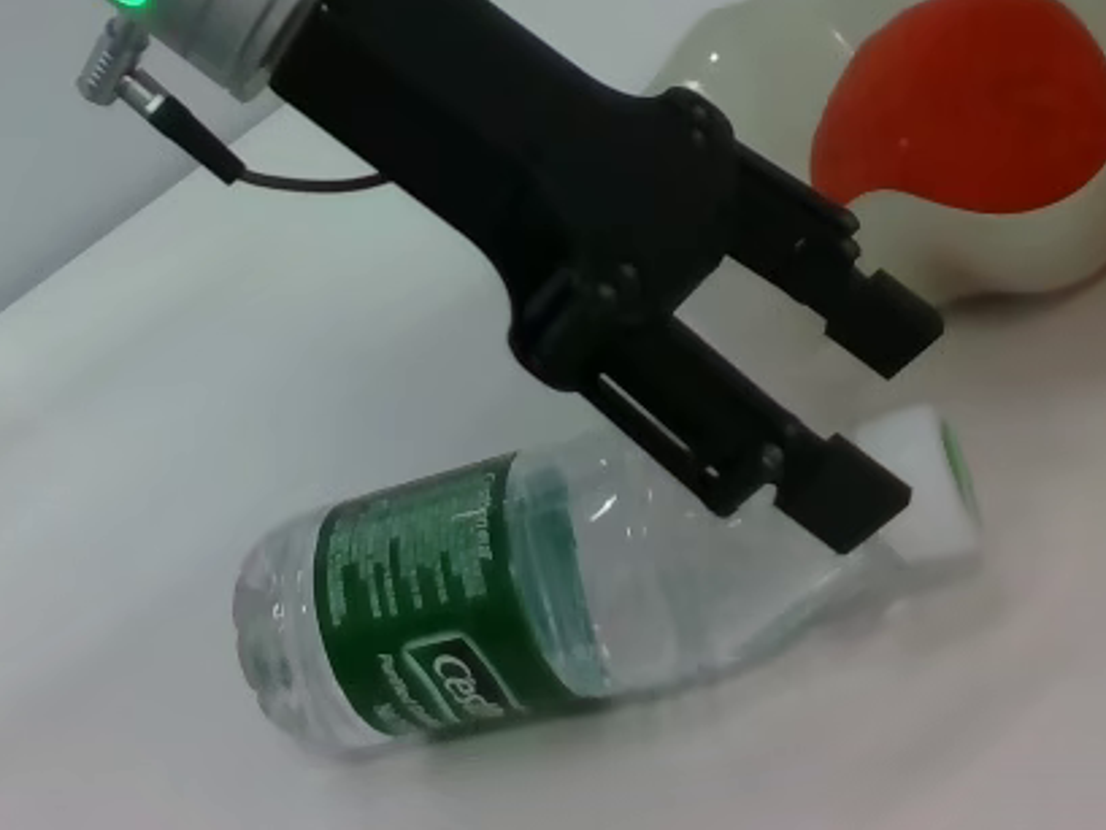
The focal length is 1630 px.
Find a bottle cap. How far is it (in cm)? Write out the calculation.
Position in the image: (912, 439)
Edges: (899, 411), (939, 560)
Size in pixels = sqrt((939 - 899)^2 + (560 - 411)^2) = 154 px
Real size: about 3.3 cm
Distance from the camera = focal length * real size / size in pixels = 1630 * 3.3 / 154 = 34.9 cm
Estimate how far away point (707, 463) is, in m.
0.314
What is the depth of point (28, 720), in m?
0.531
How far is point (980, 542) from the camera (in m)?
0.355
